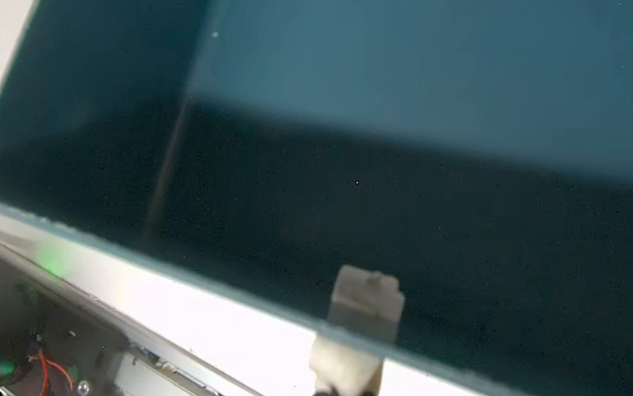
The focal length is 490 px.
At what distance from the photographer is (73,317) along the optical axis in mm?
371

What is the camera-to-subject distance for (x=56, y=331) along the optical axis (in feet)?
1.23

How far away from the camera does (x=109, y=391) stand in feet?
1.19

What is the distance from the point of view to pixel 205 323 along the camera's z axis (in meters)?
0.34

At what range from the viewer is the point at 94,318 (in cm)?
37.2

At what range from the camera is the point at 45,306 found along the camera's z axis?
15.11 inches

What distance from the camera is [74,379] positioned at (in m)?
0.36
